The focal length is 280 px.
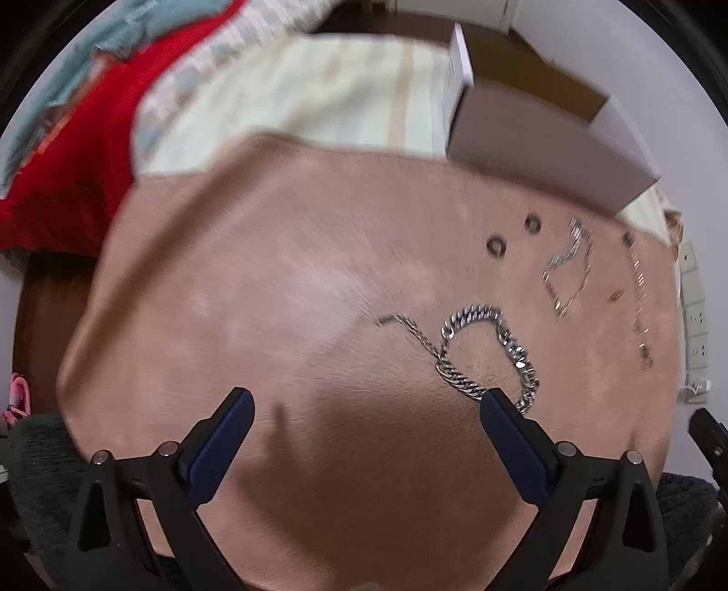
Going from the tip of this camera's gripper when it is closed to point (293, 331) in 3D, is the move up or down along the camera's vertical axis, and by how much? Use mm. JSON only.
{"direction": "up", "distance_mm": 23}

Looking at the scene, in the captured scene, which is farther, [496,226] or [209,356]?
[496,226]

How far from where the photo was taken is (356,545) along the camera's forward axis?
0.378ft

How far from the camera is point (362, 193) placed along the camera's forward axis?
164 mm

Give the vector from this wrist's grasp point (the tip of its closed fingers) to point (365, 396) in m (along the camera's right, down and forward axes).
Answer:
(0.000, 0.009, 0.006)

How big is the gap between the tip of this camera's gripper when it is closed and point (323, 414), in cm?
2.9

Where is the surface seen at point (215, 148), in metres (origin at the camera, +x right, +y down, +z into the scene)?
(-0.121, -0.129, 0.175)

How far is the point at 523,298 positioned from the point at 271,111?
0.24 m

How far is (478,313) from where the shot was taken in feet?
0.48

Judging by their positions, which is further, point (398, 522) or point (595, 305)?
point (595, 305)

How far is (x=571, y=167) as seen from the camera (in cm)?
14.5

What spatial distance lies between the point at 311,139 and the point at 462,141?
0.11 metres

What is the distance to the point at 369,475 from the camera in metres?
0.13

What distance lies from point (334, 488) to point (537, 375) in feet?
0.43

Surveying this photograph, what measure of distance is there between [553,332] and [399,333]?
0.10 metres

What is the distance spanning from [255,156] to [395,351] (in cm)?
15.3

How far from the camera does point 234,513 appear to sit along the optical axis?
0.386 feet

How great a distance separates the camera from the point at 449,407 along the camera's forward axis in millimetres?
135

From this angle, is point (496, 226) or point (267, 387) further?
point (496, 226)

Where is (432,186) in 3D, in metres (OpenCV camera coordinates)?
(0.043, -0.080, 0.167)

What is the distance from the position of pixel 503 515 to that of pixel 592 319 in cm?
14.1

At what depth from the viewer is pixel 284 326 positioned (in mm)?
144

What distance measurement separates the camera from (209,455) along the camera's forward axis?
2.61 inches

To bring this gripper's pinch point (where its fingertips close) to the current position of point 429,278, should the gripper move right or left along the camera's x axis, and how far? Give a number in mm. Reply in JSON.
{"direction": "right", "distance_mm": 35}

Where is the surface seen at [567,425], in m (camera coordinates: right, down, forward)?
(0.126, 0.073, 0.130)
